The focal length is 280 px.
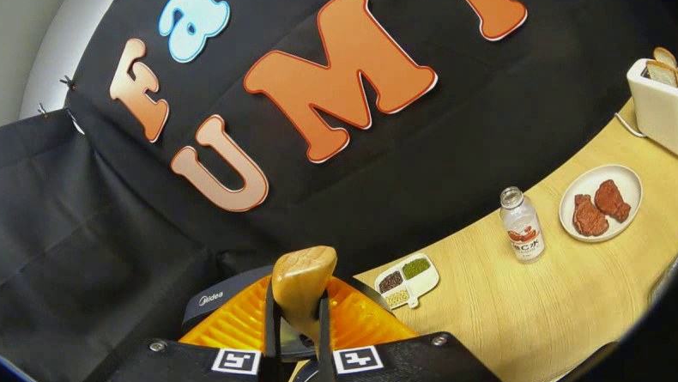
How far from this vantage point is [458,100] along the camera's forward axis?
0.52 meters

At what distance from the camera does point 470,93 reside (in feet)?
1.67

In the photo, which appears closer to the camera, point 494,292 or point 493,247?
point 494,292

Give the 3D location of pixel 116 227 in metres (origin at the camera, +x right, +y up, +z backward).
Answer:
(-0.676, -0.162, -0.647)

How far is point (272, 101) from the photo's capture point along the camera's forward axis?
1.863 feet

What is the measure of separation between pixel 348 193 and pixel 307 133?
0.19 meters

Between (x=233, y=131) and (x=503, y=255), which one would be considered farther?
(x=233, y=131)

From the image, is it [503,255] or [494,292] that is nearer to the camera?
[494,292]

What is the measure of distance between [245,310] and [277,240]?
72.9cm

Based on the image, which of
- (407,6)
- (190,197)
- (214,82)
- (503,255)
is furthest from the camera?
(190,197)

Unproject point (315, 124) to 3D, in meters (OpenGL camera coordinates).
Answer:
(-0.050, 0.163, -0.583)

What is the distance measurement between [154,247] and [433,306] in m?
0.80

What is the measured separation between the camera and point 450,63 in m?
0.48

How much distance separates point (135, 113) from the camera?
0.63 metres

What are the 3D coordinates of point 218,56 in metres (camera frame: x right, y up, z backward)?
(-0.276, 0.354, -0.524)

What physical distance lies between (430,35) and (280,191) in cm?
55.1

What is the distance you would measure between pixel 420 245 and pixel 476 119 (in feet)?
1.33

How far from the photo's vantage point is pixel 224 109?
0.59 metres

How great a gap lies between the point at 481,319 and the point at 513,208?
9.18 inches

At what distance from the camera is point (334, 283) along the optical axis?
13.5 centimetres

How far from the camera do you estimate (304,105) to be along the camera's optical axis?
0.56 metres

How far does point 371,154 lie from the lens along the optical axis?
2.012 feet

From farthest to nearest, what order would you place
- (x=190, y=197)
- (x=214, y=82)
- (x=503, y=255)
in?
1. (x=190, y=197)
2. (x=214, y=82)
3. (x=503, y=255)
